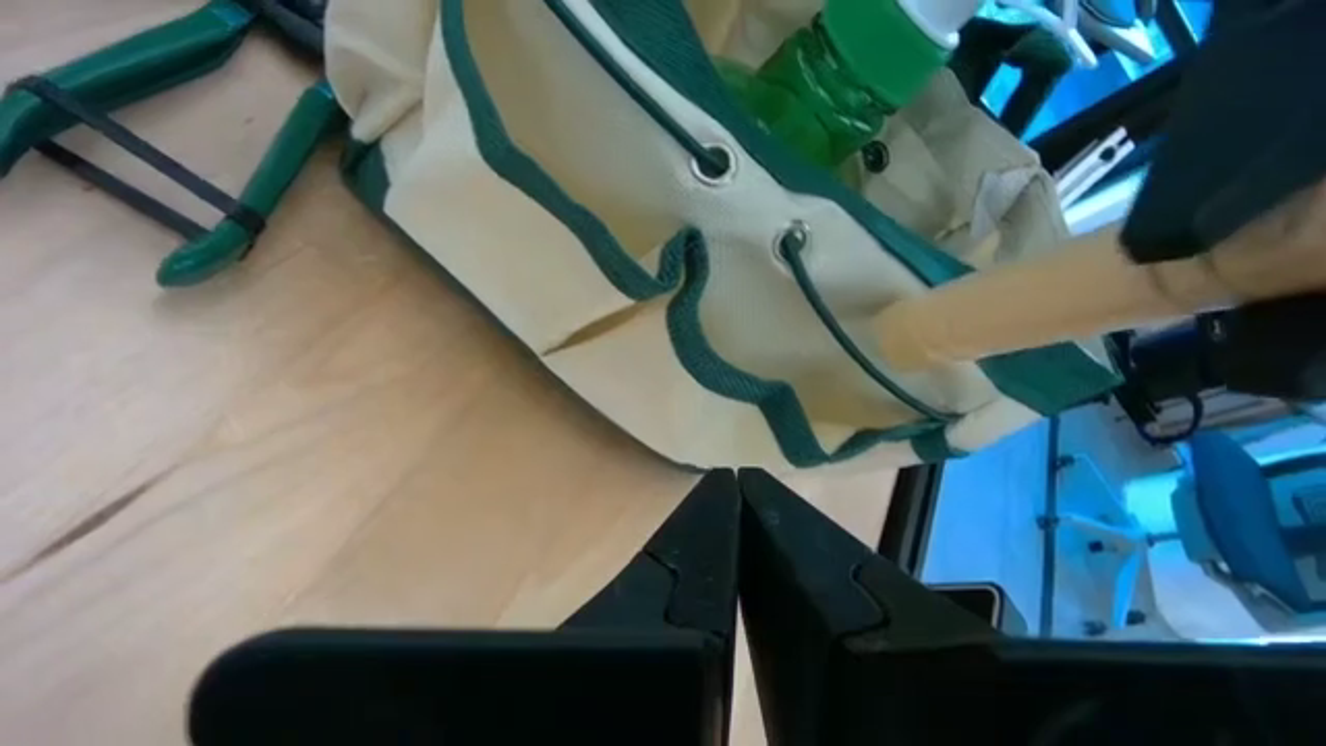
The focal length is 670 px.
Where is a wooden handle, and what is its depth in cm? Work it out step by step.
Pixel: (1074, 293)
Endpoints: (1095, 232), (1115, 329)
Size in pixels = √((1115 - 1095)² + (329 - 232)²) = 99 px
Real size ≈ 1.5 cm
Depth = focal length × real size / size in pixels = 670 × 1.5 / 99 = 10.2 cm
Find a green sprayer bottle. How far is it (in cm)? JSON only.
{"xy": [850, 69], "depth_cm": 16.9}
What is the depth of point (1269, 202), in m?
0.07
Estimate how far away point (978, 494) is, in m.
2.15
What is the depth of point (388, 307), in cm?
20.3
